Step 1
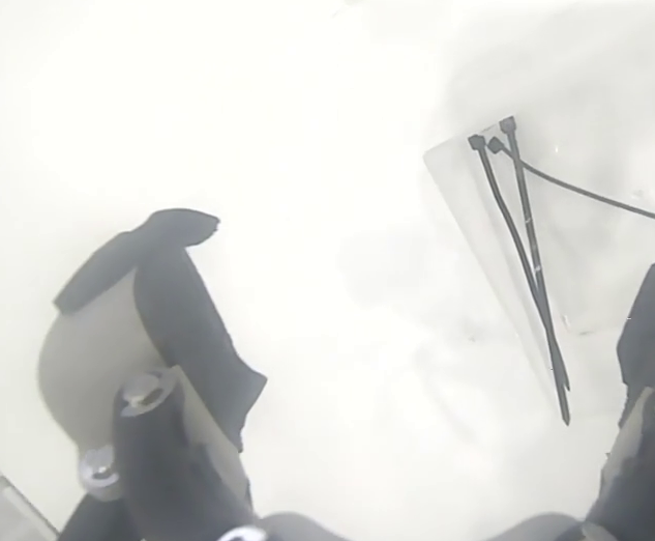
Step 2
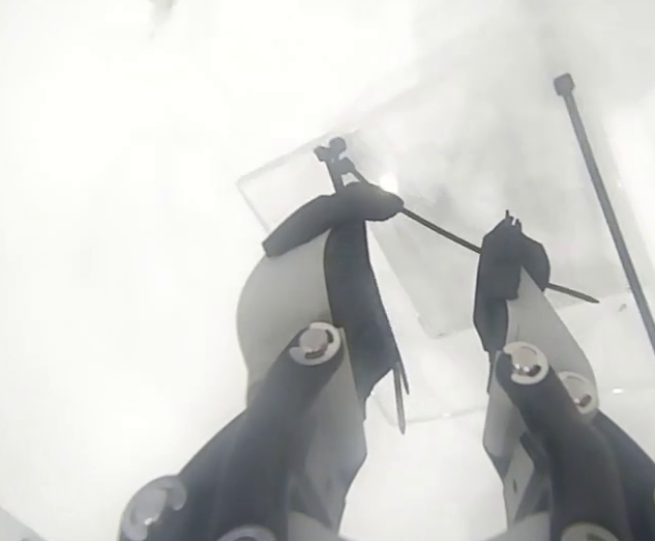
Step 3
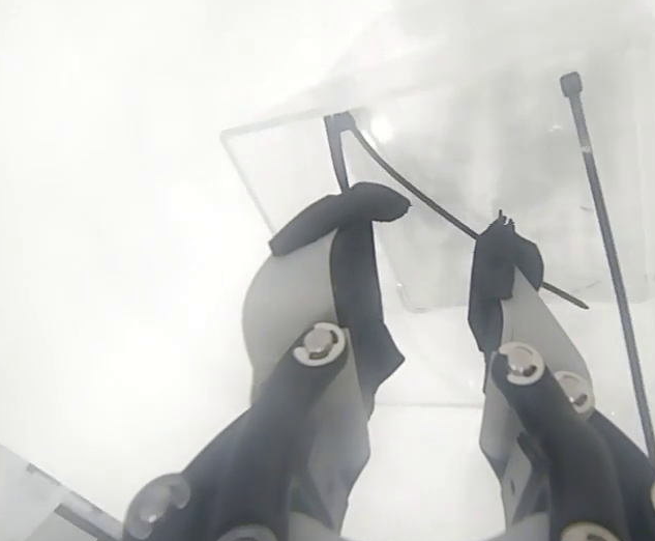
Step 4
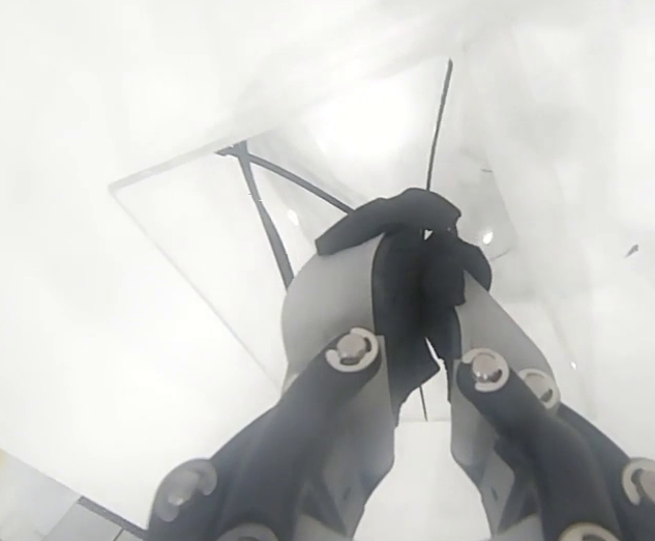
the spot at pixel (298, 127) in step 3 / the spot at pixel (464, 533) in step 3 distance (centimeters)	23.9
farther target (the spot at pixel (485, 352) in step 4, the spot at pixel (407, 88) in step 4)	spot at pixel (407, 88) in step 4
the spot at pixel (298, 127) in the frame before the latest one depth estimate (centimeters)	15.6
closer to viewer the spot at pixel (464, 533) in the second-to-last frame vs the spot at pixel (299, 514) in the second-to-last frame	spot at pixel (299, 514) in the second-to-last frame
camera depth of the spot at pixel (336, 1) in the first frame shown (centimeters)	16.4
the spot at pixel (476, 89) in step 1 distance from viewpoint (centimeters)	14.9
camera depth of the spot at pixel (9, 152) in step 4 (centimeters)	21.5
